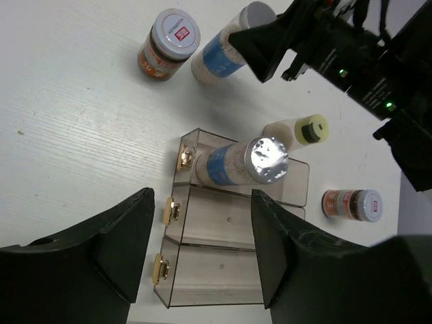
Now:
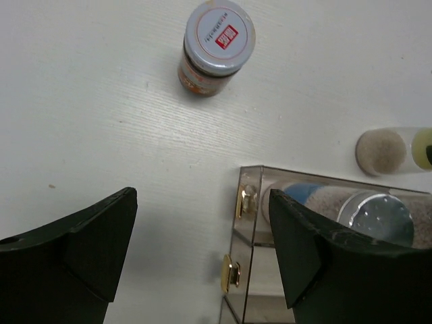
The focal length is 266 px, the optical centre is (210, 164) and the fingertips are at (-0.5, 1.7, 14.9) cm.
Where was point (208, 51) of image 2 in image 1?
[169, 40]
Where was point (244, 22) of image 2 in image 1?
[194, 27]
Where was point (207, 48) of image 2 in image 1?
[169, 37]
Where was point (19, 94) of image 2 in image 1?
out of view
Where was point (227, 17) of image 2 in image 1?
[182, 21]
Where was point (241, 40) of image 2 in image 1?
[191, 38]
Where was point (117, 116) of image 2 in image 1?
[85, 83]
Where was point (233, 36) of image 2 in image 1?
[186, 34]
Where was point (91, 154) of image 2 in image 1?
[60, 110]
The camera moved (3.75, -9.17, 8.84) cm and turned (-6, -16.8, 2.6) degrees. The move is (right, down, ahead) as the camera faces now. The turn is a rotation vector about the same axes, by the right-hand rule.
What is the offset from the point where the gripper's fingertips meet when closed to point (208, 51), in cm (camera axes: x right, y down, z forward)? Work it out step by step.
Match in image 1: (169, 40)
Lens distortion: small
Corrected for the turn = (169, 40) rotated by (6, 16.8, -2.6) degrees = (241, 5)
Shift in y = 5 − 51 = -46 px
Pixels from centre = 5 − 164 = -159 px
Depth = (focal length × move down − pixels from centre × move ahead) ÷ shift = (266 × (-9.17) − (-159) × 8.84) ÷ (-46) = (-2439.22 − (-1405.56)) ÷ (-46) = -1033.66 ÷ (-46) = 22.5 cm
Right of the camera = (x − centre x) × depth ÷ focal length = (208 − 210) × 22.5 ÷ 266 = -0.2 cm
Down from the camera = (y − centre y) × depth ÷ focal length = (51 − 164) × 22.5 ÷ 266 = -9.6 cm
Offset = (right, down, depth) − fingertips = (-0.2, -9.6, 22.5) − (-0.5, 1.7, 14.9) = (0.3, -11.3, 7.6) cm
Between the fingers? no
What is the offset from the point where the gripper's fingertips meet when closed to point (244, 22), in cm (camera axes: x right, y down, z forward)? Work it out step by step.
Match in image 1: (194, 27)
Lens distortion: small
Corrected for the turn = (194, 27) rotated by (6, 16.8, -2.6) degrees = (267, -15)
Shift in y = -15 − 22 = -37 px
Pixels from centre = -15 − 164 = -179 px
Depth = (focal length × move down − pixels from centre × move ahead) ÷ shift = (266 × (-9.17) − (-179) × 8.84) ÷ (-37) = (-2439.22 − (-1582.36)) ÷ (-37) = -856.86 ÷ (-37) = 23.2 cm
Right of the camera = (x − centre x) × depth ÷ focal length = (244 − 210) × 23.2 ÷ 266 = 3.0 cm
Down from the camera = (y − centre y) × depth ÷ focal length = (22 − 164) × 23.2 ÷ 266 = -12.4 cm
Offset = (right, down, depth) − fingertips = (3.0, -12.4, 23.2) − (-0.5, 1.7, 14.9) = (3.5, -14.1, 8.3) cm
Between the fingers? no
